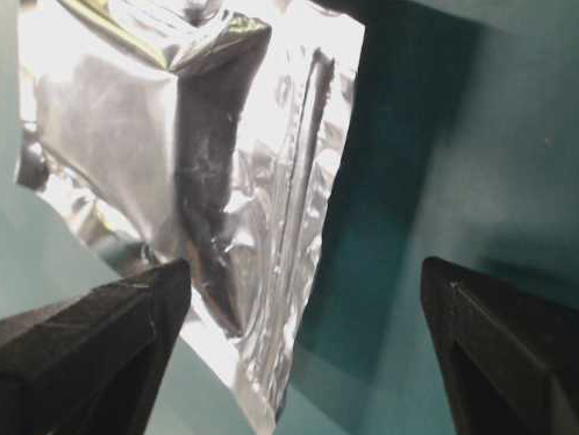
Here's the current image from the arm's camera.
1. Let me know the depth of the surface at (123, 48). A rough figure will do.
244 millimeters.
2. I need to know: is the surface at (356, 40) over 300 millimeters from the camera? True or false?
False.
3. What's the depth of the surface at (465, 353) in this frame? A rough figure will do.
123 millimeters.
4. Tell me the distance between the surface at (465, 306) and the surface at (465, 353). A rough figure will do.
9 millimeters.
5. What depth does the camera see the surface at (274, 119) at? A rough figure will do.
202 millimeters.
6. Tell me if the surface at (465, 306) is nearer to the camera than 260 millimeters. True or false?
True.
7. Does the surface at (556, 142) or the surface at (129, 37) sit farther from the camera?
The surface at (129, 37).
8. How far is the surface at (123, 48) away from the surface at (129, 37)? A rough figure will do.
4 millimeters.
